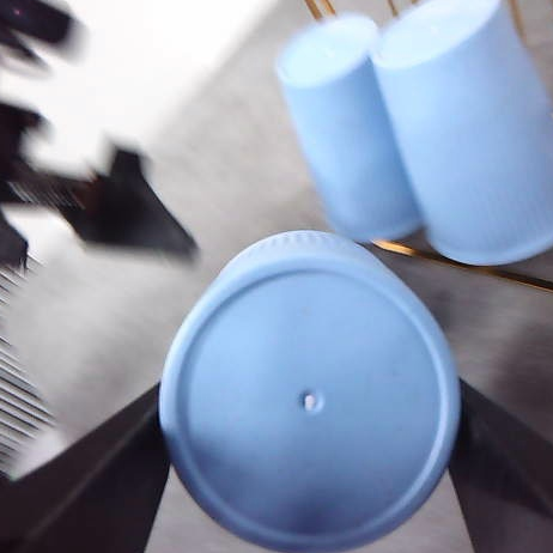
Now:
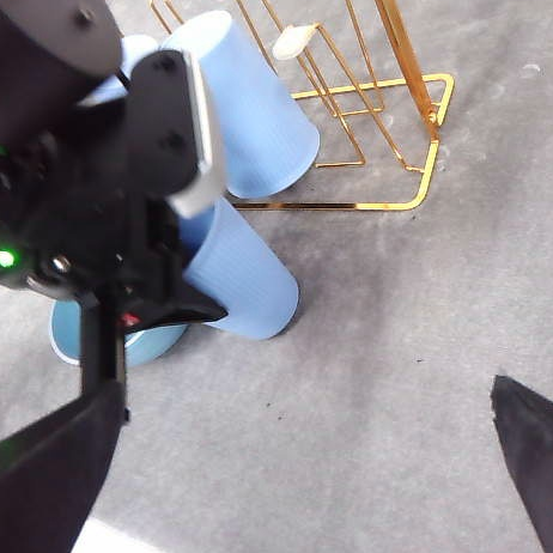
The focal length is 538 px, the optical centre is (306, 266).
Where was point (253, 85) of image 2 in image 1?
[511, 103]
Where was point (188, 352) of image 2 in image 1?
hidden
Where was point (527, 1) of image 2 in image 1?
out of view
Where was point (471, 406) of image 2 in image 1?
out of view
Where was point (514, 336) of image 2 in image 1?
out of view
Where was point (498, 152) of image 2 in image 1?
out of view
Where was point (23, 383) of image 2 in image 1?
hidden
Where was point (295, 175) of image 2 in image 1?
[542, 244]
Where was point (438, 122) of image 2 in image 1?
out of view
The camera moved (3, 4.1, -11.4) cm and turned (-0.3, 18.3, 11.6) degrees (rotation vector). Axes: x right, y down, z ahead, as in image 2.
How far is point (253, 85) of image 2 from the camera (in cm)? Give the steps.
In image 1: (511, 103)
Lens distortion: small
With the camera's turn undone = (511, 103) rotated by (0.3, -18.3, -11.6) degrees = (297, 90)
Disparity in x = 297 - 253 = 44 px
Pixels from centre = 297 - 306 = -9 px
Depth = (focal length * move right - pixels from centre * move ahead) / disparity = (538 * 3 - (-9) * (-11.4)) / 44 = (1614 - 102.6) / 44 = 1511.4 / 44 = 34.4 cm
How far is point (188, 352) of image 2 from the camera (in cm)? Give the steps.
In image 1: hidden, so can't triangulate
Estimated depth ~ 41.4 cm
